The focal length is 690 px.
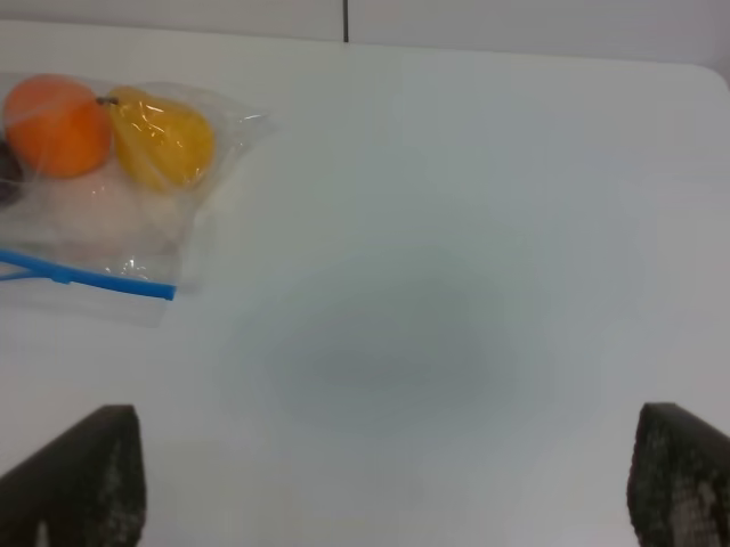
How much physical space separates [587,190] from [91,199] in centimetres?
38.6

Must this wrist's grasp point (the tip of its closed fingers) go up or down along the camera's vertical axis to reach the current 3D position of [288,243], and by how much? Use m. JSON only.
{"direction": "up", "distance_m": 0.053}

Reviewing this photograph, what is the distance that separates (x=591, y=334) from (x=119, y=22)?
55.2 centimetres

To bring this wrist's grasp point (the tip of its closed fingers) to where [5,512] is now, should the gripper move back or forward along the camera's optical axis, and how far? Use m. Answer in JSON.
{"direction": "back", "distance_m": 0.028}

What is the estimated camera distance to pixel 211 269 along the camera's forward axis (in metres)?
0.50

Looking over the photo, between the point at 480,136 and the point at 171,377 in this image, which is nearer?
the point at 171,377

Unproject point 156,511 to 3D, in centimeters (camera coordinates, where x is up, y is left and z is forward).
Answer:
(-13.0, 11.6, 38.5)

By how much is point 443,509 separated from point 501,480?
39 mm

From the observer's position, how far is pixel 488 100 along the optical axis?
63.5 centimetres

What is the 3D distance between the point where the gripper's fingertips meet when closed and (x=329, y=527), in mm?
282

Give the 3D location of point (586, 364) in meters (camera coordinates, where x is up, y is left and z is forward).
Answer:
(-0.058, -0.141, 0.450)

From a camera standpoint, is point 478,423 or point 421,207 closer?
point 478,423

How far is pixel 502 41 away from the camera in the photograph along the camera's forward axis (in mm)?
686

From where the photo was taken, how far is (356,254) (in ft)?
1.67

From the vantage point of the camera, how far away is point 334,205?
541mm

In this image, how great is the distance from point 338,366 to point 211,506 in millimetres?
113

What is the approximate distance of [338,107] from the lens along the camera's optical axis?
623 millimetres

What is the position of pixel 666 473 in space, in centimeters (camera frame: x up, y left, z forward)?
(-3.5, -5.2, 12.2)

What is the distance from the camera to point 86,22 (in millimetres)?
710

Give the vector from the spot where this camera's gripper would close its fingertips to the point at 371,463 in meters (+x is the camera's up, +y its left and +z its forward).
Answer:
(-0.079, 0.000, 0.283)

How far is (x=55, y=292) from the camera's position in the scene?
48.3 cm

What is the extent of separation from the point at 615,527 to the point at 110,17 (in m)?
0.64

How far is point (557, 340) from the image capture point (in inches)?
18.19

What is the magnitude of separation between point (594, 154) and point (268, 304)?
307 mm
